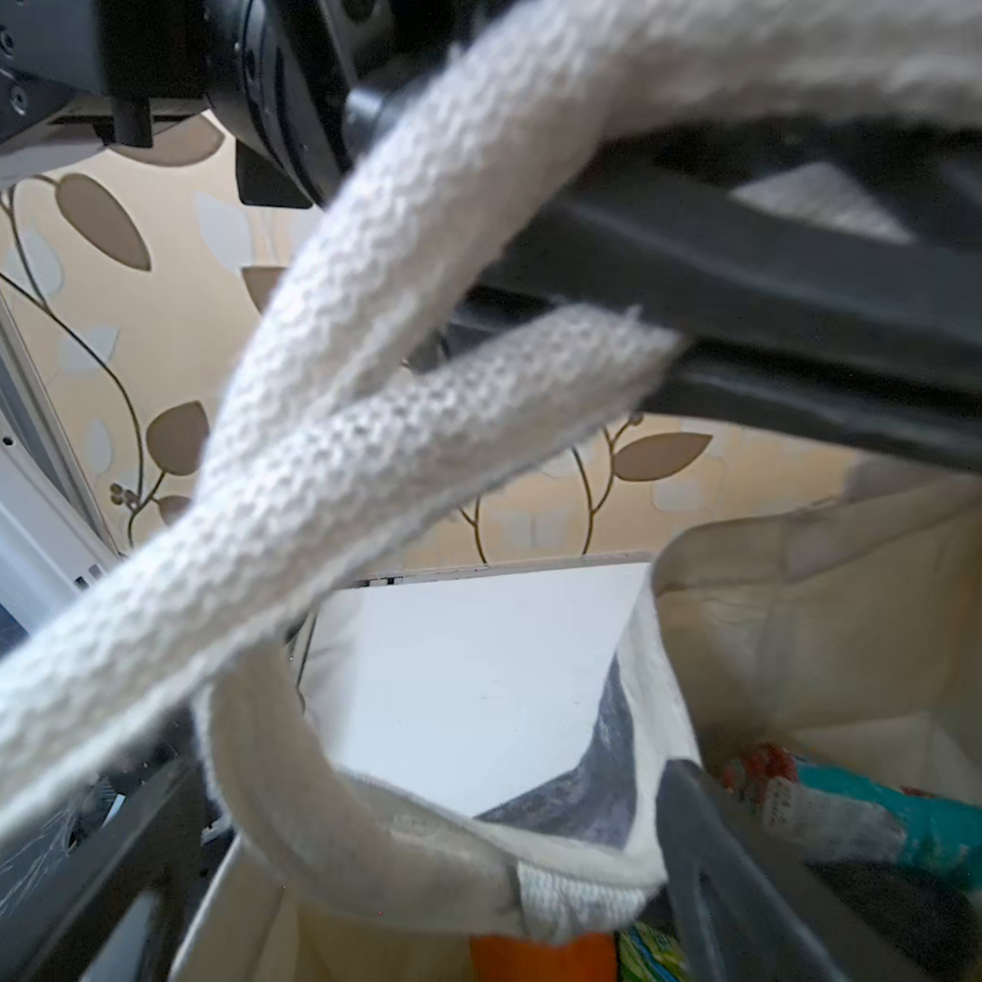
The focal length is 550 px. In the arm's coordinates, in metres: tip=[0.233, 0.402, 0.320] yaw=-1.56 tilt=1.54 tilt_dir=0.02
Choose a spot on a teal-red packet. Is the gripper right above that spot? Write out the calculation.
Teal-red packet: at (899, 824)
Spot straight below the gripper: (423, 790)
Offset right in the picture: about 0.190 m
Offset up in the picture: about 0.079 m (as if seen from straight overhead; perspective puts the point's pixel below the landing spot)
Picture right, in the arm's axes = (cos(yaw), sin(yaw)) = (cos(-1.56), sin(-1.56)) = (0.011, -1.000)
Picture up, in the arm's axes = (-sin(yaw), cos(yaw)) = (1.000, 0.011)
Move = offset right * picture right + offset up * picture up = 0.190 * (0.011, -1.000) + 0.079 * (1.000, 0.011) = (0.081, -0.189) m
New position = tip + move = (0.233, 0.402) + (0.081, -0.189) = (0.314, 0.213) m
Length of the move = sqrt(0.081^2 + (-0.189)^2) = 0.206 m
Lined up (within 0.02 m)? 0.206 >= 0.02, so no
